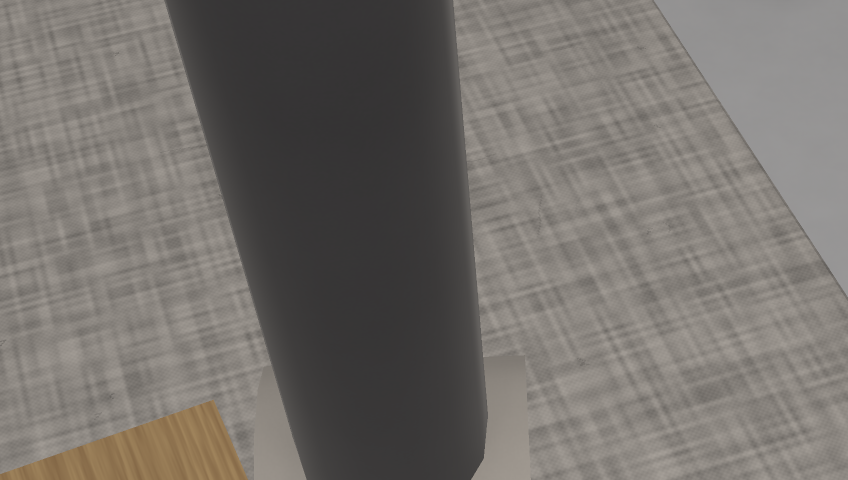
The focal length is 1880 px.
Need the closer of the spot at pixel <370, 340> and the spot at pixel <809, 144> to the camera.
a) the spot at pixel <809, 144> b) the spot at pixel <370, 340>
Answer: b
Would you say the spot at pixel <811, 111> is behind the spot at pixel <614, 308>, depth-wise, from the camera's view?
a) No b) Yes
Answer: b
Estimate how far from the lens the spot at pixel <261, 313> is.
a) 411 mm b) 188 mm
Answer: a
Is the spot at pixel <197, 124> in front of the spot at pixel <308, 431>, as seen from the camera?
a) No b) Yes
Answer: a
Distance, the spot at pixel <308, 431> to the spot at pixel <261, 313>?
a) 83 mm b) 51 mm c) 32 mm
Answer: b
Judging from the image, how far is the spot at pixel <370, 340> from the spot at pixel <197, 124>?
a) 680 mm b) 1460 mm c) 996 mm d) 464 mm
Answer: d
